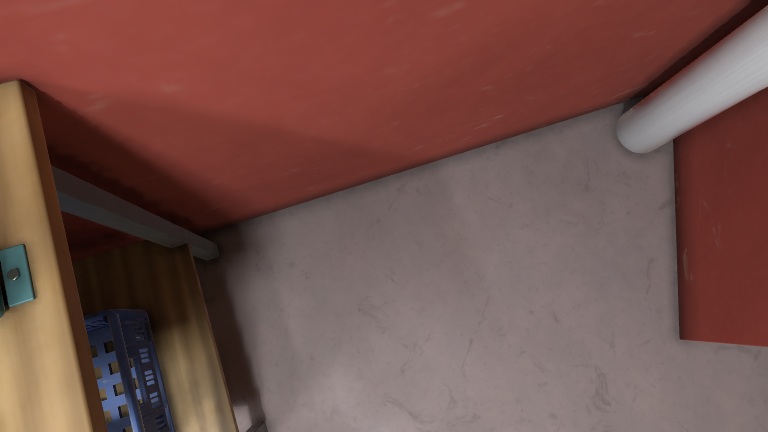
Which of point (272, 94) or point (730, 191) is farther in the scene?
point (730, 191)

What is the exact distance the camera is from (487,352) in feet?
4.46

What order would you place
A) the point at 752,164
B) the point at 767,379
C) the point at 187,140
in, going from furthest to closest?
the point at 767,379, the point at 752,164, the point at 187,140

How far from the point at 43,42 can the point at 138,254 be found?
713 millimetres

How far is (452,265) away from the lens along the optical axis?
4.619ft

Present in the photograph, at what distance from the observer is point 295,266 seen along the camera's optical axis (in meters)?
1.38

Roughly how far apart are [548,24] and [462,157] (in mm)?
671

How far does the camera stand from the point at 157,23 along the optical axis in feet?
1.69

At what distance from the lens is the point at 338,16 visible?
0.61m

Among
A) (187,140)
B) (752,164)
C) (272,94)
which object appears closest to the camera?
(272,94)

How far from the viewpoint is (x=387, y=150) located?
1208 millimetres

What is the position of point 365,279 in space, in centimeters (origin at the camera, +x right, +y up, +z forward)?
(-5.5, -18.8, 138.6)

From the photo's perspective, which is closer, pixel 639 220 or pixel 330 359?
pixel 330 359

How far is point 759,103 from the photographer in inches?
46.88

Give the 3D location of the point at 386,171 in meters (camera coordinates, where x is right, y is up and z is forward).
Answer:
(0.007, 0.133, 1.396)

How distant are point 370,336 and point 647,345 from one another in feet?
2.70

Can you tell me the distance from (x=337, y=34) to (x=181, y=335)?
0.79 meters

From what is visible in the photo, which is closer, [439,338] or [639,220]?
[439,338]

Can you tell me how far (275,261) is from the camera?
4.540 feet

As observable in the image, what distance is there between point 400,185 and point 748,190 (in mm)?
918

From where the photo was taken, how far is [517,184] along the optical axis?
147.0 centimetres

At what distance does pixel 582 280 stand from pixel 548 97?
567mm

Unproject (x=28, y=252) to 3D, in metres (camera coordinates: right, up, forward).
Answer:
(-0.366, -0.038, 0.481)
